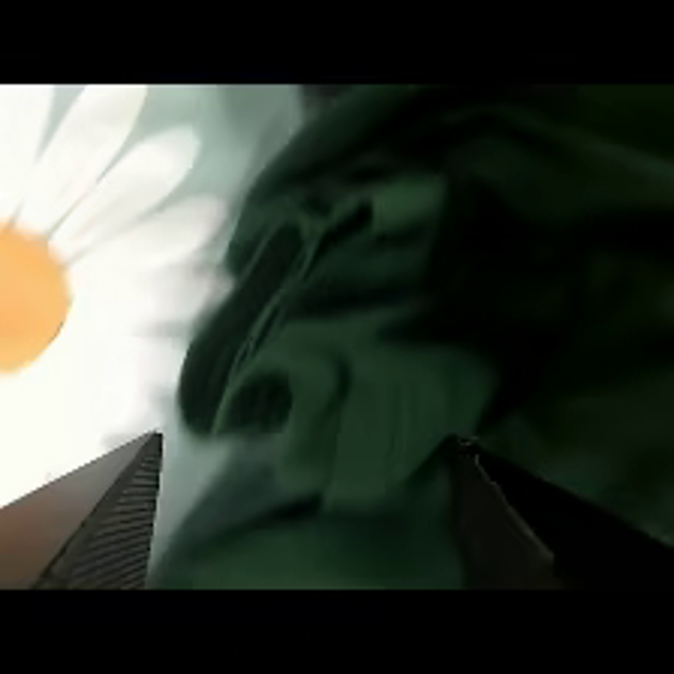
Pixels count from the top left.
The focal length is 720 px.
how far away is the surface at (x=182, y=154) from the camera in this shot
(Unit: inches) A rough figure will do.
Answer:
About 7 in from the camera.
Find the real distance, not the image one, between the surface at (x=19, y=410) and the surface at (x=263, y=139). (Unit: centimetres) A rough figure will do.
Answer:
Looks like 9 cm.
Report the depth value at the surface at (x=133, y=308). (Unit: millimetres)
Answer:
I'd estimate 186 mm.
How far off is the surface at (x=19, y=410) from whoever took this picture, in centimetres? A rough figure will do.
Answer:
18 cm or so.
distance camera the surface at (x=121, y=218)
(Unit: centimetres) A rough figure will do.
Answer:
Approximately 17 cm.
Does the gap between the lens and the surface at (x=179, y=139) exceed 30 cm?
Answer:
No.
